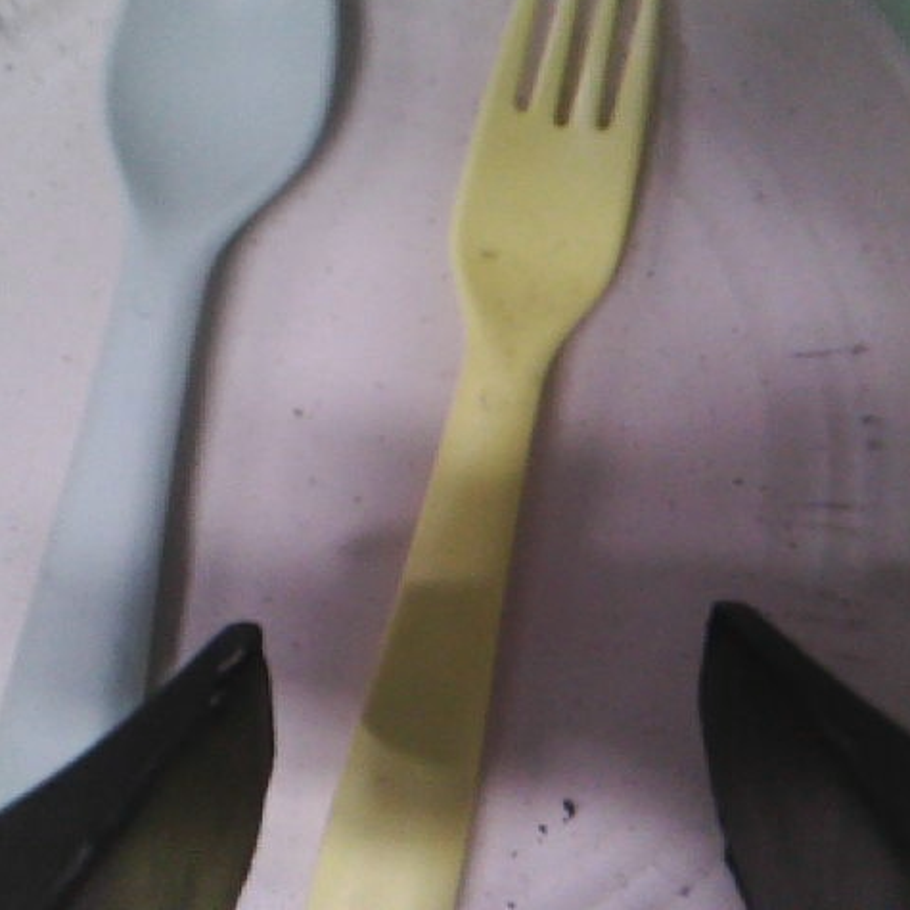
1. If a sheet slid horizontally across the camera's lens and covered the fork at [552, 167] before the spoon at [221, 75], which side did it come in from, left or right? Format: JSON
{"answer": "right"}
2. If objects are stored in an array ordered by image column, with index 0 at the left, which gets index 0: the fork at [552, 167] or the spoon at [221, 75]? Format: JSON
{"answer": "the spoon"}
